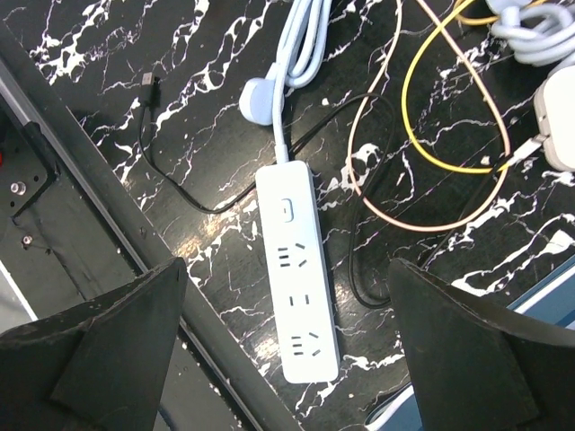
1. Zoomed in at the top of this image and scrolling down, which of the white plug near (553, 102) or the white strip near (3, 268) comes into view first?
the white plug
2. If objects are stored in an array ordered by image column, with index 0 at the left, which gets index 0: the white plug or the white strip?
the white strip
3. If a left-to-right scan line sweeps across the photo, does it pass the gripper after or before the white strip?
after
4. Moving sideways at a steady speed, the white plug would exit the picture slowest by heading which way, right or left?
left
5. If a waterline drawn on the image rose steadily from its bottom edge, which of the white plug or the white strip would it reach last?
the white plug
